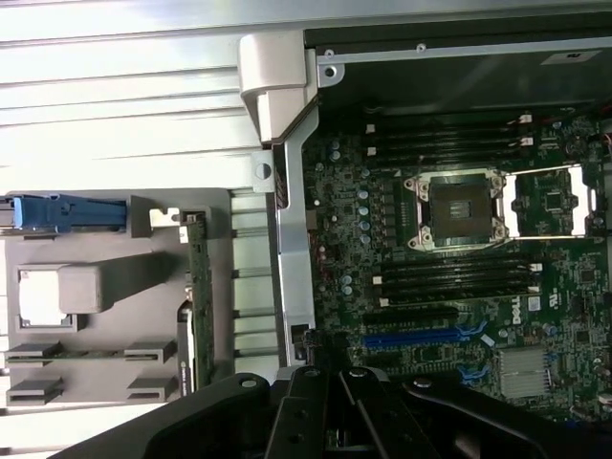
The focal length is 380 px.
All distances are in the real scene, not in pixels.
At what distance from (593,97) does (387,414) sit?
0.37 m

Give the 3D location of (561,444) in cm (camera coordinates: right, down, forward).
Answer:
(5.1, 4.2, 7.5)

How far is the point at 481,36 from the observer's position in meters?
0.20

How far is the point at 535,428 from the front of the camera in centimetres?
8.0

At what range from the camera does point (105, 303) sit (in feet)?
0.76

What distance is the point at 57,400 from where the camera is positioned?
36.6 cm

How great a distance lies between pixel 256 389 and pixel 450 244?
29.7 cm

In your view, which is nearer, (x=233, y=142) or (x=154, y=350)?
(x=154, y=350)

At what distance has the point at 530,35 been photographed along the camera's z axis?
21.2 centimetres

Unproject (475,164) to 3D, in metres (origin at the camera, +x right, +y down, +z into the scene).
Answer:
(0.160, -0.065, 0.351)

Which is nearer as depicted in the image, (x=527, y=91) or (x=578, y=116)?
(x=527, y=91)

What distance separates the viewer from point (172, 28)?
36.4cm

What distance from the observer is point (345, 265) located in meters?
0.35

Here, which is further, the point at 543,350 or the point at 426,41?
the point at 543,350

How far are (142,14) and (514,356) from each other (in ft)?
1.59

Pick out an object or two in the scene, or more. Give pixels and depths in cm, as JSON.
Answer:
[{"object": "motherboard", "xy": [421, 338], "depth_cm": 35.3}, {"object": "gpu", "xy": [197, 286], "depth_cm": 29.6}]

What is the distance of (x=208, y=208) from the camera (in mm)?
326

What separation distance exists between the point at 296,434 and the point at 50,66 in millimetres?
433
